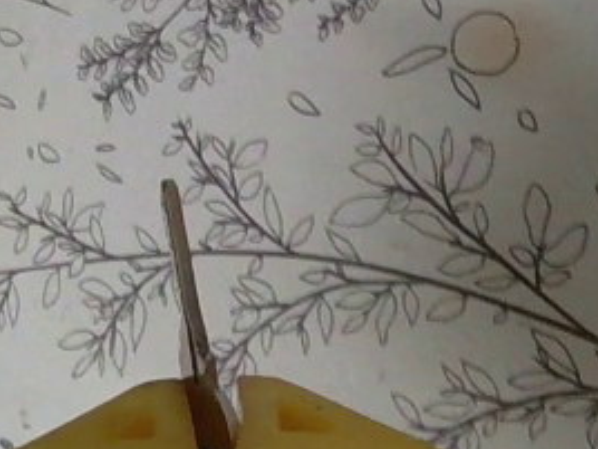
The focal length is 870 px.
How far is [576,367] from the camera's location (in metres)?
0.118

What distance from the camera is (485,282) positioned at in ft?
0.399

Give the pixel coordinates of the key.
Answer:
(181, 269)

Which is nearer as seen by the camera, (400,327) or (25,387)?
(400,327)

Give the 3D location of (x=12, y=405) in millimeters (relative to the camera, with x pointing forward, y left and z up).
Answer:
(158, 52, -33)

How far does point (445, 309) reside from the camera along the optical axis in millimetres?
124

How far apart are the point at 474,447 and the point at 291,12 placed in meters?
0.066

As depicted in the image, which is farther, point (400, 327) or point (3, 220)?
point (3, 220)

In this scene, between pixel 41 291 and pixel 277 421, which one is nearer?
pixel 277 421

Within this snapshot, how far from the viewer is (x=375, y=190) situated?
12.7 centimetres

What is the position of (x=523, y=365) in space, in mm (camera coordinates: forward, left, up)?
(121, -29, -18)

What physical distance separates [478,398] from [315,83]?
49 mm

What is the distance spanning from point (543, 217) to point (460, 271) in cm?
1.3

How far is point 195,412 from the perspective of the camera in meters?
0.086

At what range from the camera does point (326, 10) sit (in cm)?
12.8

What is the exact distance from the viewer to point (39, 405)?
15.6 centimetres

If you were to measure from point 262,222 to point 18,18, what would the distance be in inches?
2.42

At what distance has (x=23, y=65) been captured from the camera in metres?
0.153
